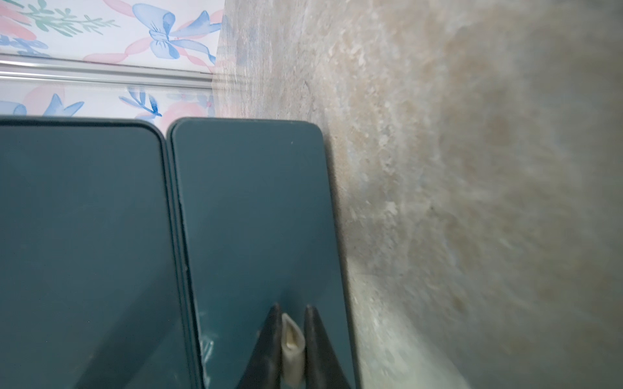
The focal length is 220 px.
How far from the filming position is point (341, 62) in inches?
4.19

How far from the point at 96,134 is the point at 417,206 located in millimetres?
121

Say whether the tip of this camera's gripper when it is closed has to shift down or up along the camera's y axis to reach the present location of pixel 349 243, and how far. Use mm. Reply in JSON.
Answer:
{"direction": "up", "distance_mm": 27}

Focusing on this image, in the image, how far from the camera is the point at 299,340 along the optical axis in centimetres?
7.8

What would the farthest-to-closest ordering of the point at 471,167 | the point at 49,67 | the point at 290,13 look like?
the point at 49,67, the point at 290,13, the point at 471,167

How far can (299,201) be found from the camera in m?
0.11

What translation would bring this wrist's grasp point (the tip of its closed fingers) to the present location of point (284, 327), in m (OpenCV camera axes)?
(-0.006, -0.003, -0.012)

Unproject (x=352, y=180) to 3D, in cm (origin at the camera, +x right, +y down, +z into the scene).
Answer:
(2.6, -0.7, 10.7)

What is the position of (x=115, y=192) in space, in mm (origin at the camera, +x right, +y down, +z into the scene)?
(-70, -1, 83)

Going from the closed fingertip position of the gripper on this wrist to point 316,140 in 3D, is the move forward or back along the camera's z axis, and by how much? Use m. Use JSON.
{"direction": "forward", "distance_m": 0.021}

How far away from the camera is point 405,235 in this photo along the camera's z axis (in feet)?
0.27

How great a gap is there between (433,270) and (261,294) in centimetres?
7.0

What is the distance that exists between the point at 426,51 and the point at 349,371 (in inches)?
5.45

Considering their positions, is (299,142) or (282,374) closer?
(282,374)

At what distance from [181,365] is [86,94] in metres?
0.64

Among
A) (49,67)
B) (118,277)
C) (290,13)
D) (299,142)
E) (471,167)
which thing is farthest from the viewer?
(49,67)

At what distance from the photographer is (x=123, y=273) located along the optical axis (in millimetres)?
82

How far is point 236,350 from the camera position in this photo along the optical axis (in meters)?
0.09

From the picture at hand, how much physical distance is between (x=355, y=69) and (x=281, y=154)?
4.9 cm

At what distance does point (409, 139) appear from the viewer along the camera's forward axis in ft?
0.26

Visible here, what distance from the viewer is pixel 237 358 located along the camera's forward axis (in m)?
0.09

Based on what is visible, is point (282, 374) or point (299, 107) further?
point (299, 107)

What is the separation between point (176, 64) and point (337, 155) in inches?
20.98

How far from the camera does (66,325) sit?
0.246ft

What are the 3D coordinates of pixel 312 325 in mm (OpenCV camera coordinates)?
(5, 44, 78)

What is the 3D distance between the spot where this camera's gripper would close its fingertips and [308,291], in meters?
0.01

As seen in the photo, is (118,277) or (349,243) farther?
(349,243)
